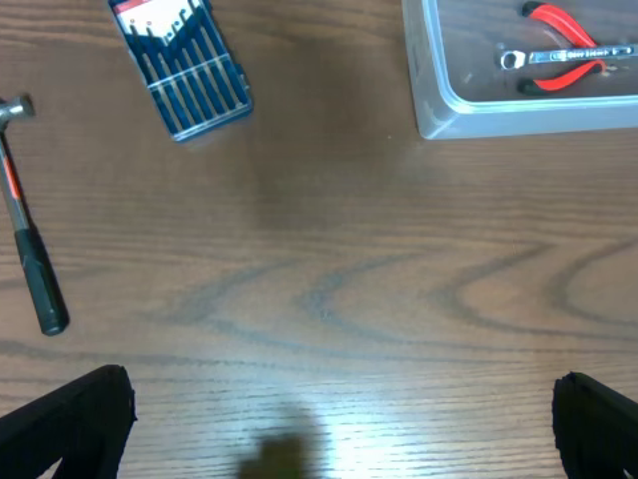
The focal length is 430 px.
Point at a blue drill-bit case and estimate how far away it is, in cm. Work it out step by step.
Location: (192, 73)
Edge pixels: (142, 74), (221, 37)
Apparent span = √((221 - 142)² + (74 - 37)²) = 87 px
True span ≈ 7.0 cm
Distance = focal length · true span / apparent span = 430 · 7.0 / 87 = 34.6 cm
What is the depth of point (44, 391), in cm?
31.8
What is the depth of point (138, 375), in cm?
32.6
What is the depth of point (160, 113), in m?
0.34
